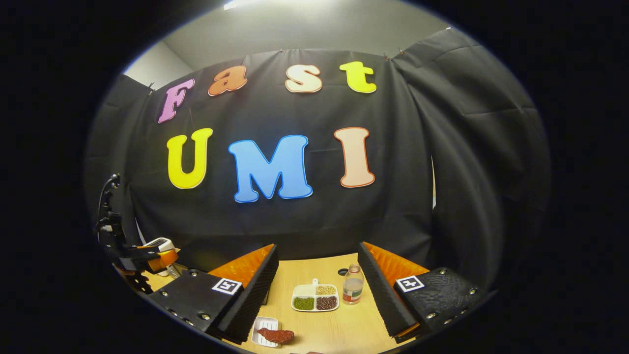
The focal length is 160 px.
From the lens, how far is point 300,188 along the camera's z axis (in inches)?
25.83

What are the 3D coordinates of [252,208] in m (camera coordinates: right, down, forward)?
(-0.270, 0.138, 0.633)

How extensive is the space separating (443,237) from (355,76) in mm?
1030

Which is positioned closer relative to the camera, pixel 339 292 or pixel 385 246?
pixel 339 292

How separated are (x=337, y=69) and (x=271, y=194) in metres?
0.819

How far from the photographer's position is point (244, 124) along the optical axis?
0.612 m

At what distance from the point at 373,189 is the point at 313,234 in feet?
1.183

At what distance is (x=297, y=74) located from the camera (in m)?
0.635

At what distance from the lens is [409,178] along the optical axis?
2.124 ft

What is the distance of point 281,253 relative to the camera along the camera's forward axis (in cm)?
65.6

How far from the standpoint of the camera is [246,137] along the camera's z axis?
61.7 centimetres

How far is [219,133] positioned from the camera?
594 millimetres

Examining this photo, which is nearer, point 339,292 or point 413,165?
point 339,292

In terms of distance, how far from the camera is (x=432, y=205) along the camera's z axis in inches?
23.46

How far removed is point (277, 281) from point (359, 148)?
0.740 m

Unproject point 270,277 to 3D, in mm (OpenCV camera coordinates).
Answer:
(-37, 92, 104)
